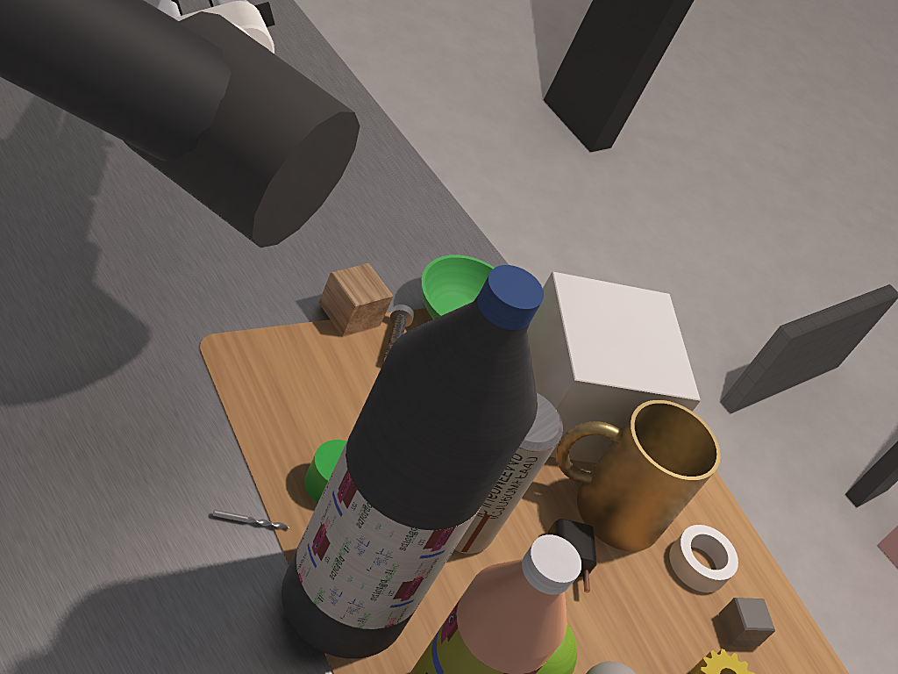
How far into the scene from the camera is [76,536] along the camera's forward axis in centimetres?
78.9

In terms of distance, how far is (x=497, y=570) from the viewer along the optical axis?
0.697 m

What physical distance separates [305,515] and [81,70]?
1.105ft

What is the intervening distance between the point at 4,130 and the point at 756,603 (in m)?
0.709

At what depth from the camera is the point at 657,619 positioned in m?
0.904

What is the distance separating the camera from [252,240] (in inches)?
31.00

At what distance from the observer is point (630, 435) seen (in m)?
0.885

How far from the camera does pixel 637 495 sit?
0.893 meters

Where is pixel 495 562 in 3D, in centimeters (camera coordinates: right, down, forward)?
(3.3, 16.3, 88.8)

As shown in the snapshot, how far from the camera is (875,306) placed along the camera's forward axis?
8.061 feet

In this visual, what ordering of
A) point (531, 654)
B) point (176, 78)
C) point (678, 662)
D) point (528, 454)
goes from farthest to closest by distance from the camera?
1. point (678, 662)
2. point (528, 454)
3. point (176, 78)
4. point (531, 654)

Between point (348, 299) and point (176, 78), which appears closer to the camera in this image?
point (176, 78)

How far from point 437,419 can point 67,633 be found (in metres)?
0.288

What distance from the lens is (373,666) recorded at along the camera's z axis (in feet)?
2.619

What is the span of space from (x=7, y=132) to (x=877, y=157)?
9.276 feet

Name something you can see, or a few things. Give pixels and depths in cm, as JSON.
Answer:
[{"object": "box", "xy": [606, 354], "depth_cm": 93.4}, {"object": "bottle", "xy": [416, 469], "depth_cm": 65.4}]

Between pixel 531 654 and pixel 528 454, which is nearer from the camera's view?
pixel 531 654

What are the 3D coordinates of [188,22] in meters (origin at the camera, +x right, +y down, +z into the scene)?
(-0.165, -0.198, 0.771)
